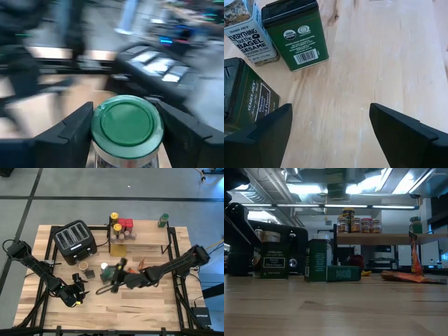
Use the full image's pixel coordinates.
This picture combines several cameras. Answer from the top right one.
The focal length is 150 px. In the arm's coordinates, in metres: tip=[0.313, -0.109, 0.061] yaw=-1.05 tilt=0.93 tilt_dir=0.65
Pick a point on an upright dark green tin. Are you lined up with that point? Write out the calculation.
Upright dark green tin: pixel (233, 101)
Spot straight below the gripper: (334, 134)
Offset right in the image ≈ -0.068 m
Offset up in the image ≈ 0.007 m
Image right, in the arm's axes = (cos(yaw), sin(yaw)) = (cos(-1.05), sin(-1.05)) = (0.498, -0.867)
Image up, in the arm's axes = (-sin(yaw), cos(yaw)) = (0.867, 0.498)
Move = offset right × image right + offset up × image up = -0.068 × (0.498, -0.867) + 0.007 × (0.867, 0.498) = (-0.028, 0.062) m
Target = tip + move = (0.313, -0.109) + (-0.028, 0.062) = (0.285, -0.047) m
Length of the move = √((-0.028)² + 0.062²) = 0.068 m
Lined up (within 0.02 m)? 0.068 ≥ 0.02, so no
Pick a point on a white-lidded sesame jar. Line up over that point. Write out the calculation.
White-lidded sesame jar: pixel (240, 26)
Spot straight below the gripper: (334, 134)
Offset right in the image ≈ -0.092 m
Offset up in the image ≈ 0.103 m
Image right, in the arm's axes = (cos(yaw), sin(yaw)) = (cos(-1.05), sin(-1.05)) = (0.498, -0.867)
Image up, in the arm's axes = (-sin(yaw), cos(yaw)) = (0.867, 0.498)
Move = offset right × image right + offset up × image up = -0.092 × (0.498, -0.867) + 0.103 × (0.867, 0.498) = (0.043, 0.131) m
Target = tip + move = (0.313, -0.109) + (0.043, 0.131) = (0.356, 0.022) m
Length of the move = √(0.043² + 0.131²) = 0.138 m
Lined up already (within 0.02 m)? 0.138 ≥ 0.02, so no
